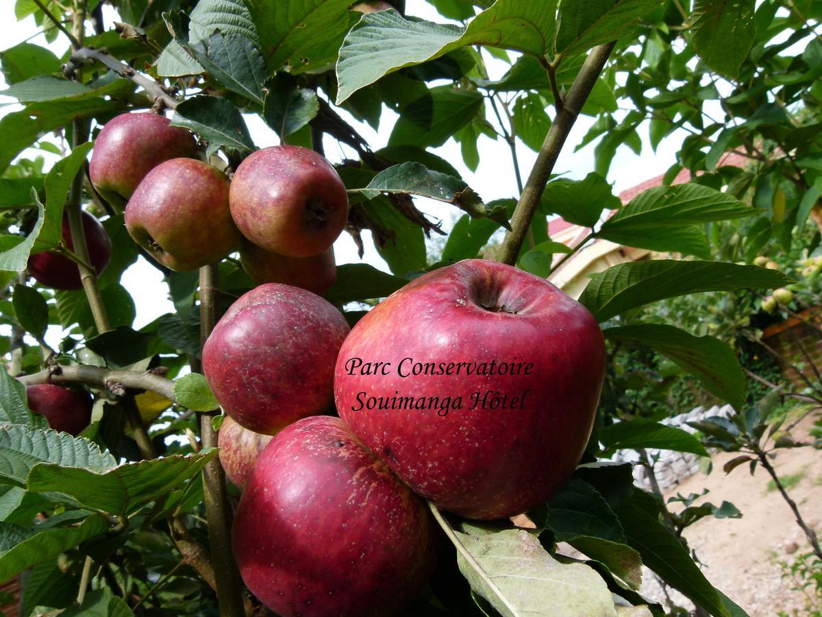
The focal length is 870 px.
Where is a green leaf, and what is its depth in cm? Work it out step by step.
Location: (668, 282)
Edge pixels: (583, 292), (786, 277)
Apparent size = √((786 − 583)² + (292 − 277)²) = 204 px
Real size ≈ 9.2 cm
Depth = focal length × real size ÷ apparent size = 870 × 9.2 ÷ 204 = 39.2 cm
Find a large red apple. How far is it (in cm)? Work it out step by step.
Location: (475, 385)
Edge pixels: (337, 365), (596, 404)
Apparent size = √((596 − 337)² + (404 − 365)²) = 262 px
Real size ≈ 9.1 cm
Depth = focal length × real size ÷ apparent size = 870 × 9.1 ÷ 262 = 30.2 cm
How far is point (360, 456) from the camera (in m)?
0.320
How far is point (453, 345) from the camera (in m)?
0.300
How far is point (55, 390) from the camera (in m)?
0.444
